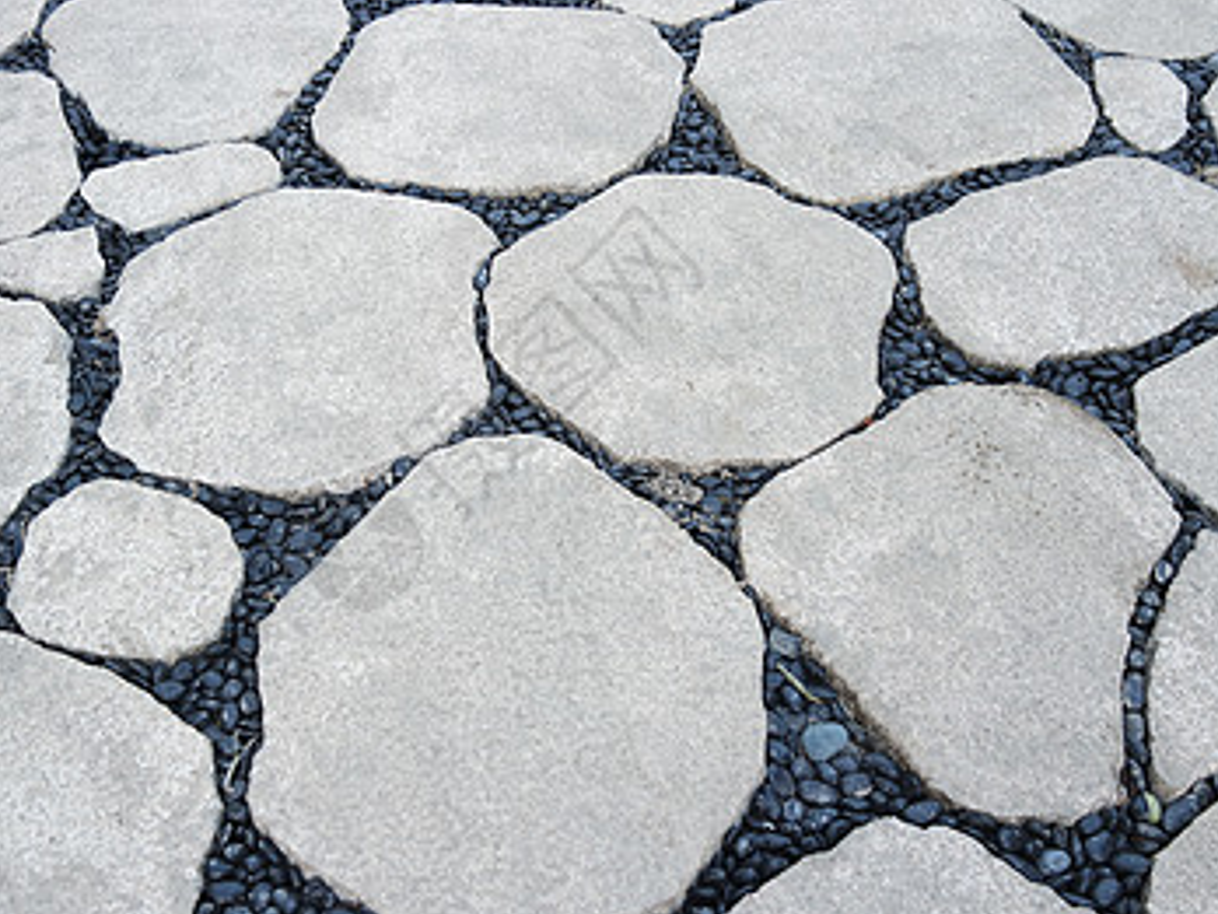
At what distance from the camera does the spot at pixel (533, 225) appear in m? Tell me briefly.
1.71 metres.

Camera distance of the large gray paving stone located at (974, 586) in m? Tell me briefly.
Close to 1.36 metres.

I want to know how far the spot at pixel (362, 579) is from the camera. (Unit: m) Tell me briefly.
Its depth is about 1.37 metres.

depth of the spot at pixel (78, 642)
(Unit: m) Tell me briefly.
I'd estimate 1.34 metres.

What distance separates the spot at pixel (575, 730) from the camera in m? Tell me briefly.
1.27 metres, roughly.

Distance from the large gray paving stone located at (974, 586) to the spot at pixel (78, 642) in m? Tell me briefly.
I'd say 0.80 metres.

